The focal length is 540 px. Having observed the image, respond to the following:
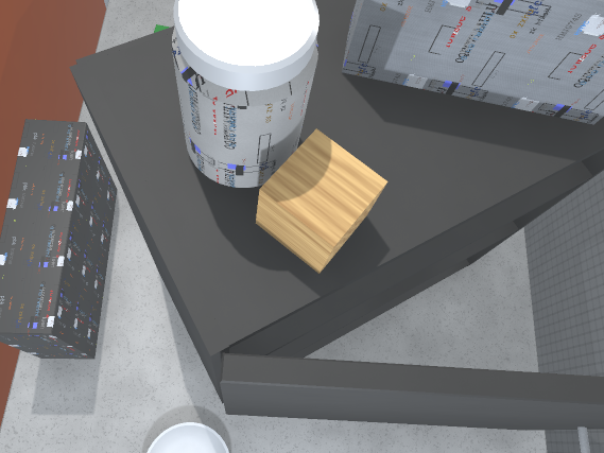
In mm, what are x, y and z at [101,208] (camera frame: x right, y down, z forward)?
(-242, -22, 648)

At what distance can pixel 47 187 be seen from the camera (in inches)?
21.20

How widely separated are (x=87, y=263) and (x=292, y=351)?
0.251 m

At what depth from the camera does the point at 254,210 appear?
29.2 cm

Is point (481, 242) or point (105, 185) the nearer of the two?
point (481, 242)

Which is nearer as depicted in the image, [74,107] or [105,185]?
[105,185]

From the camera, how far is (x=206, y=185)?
294 millimetres

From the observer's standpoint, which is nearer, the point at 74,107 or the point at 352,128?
the point at 352,128

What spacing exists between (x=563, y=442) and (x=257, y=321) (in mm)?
1140

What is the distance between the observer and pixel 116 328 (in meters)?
0.664

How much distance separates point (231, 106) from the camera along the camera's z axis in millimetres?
218

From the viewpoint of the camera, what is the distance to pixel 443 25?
0.284 meters

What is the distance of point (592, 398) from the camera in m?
0.278

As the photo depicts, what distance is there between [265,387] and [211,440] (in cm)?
39.4

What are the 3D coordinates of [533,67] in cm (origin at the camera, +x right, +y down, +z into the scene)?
(12.8, -8.8, 30.2)

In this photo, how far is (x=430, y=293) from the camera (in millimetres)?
731

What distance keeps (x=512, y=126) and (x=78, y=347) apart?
479 mm
